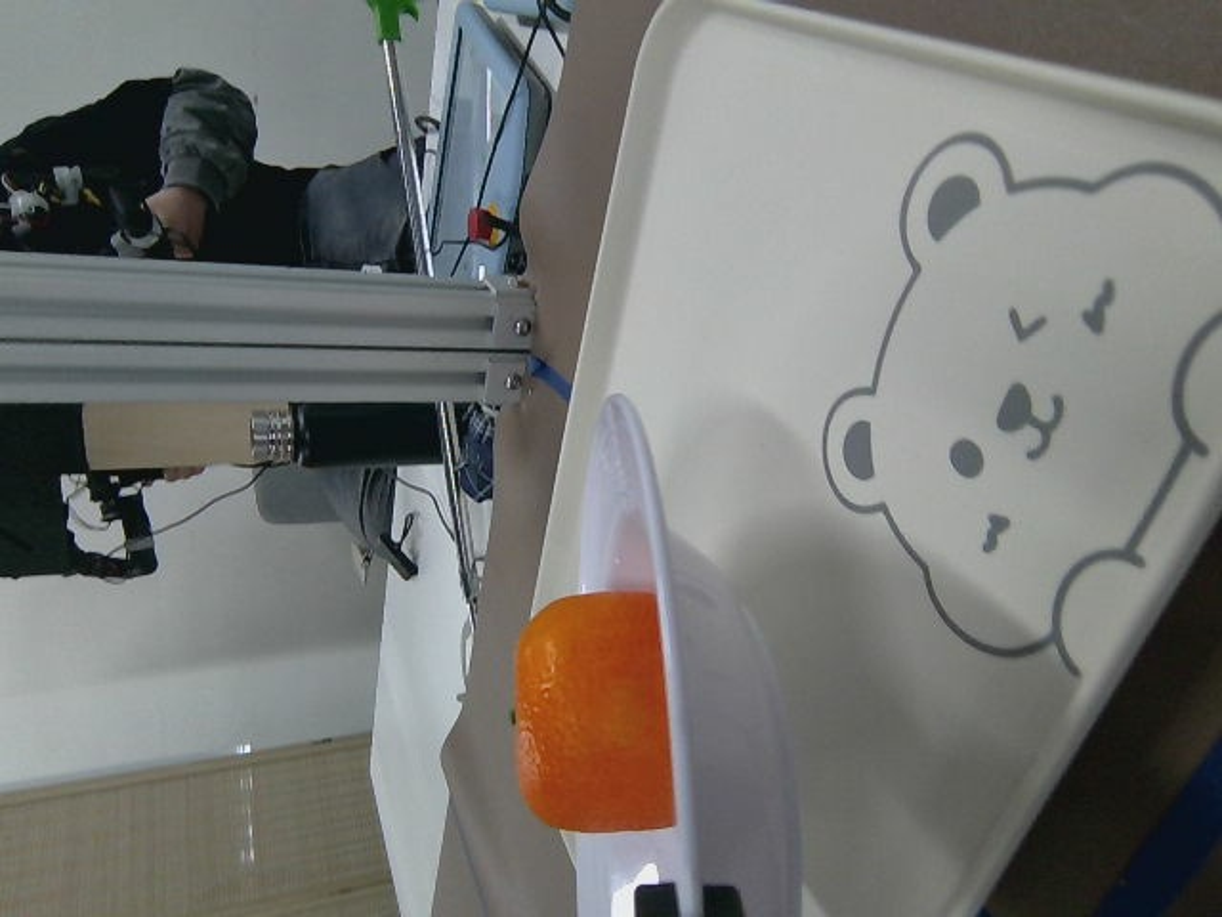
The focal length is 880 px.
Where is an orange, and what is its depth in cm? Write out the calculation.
Location: (592, 679)
Opposite edges: (581, 594), (599, 832)
Size in the image = sqrt((599 - 581)^2 + (832 - 594)^2) = 239 px
Physical size: about 6.3 cm
Distance from the camera = focal length * physical size / size in the image = 880 * 6.3 / 239 = 23.2 cm
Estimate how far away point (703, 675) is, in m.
0.183
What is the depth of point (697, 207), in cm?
31.9
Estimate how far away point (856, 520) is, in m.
0.241
